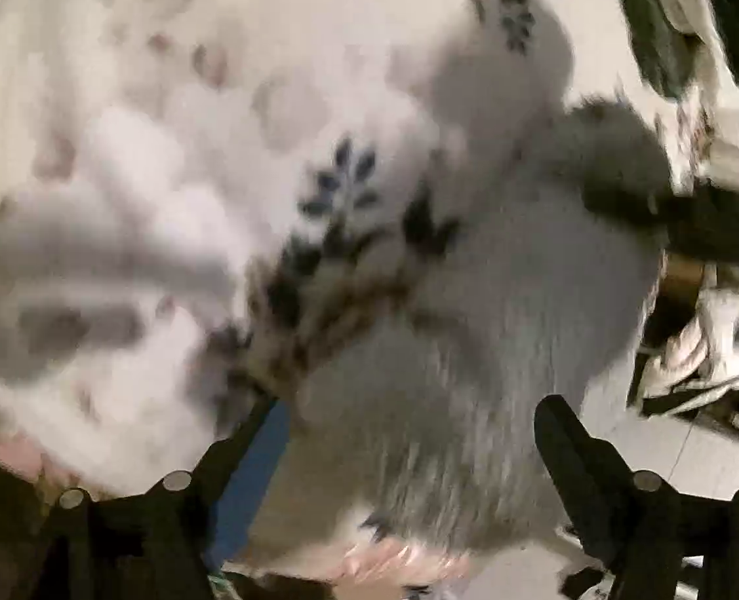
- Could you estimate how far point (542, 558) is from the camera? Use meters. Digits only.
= 2.086
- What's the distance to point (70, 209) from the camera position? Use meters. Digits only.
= 0.094
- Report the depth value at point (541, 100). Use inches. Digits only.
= 8.5
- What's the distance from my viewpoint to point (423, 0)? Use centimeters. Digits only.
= 13.5
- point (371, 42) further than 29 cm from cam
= no
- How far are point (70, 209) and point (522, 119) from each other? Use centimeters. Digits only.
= 22.9
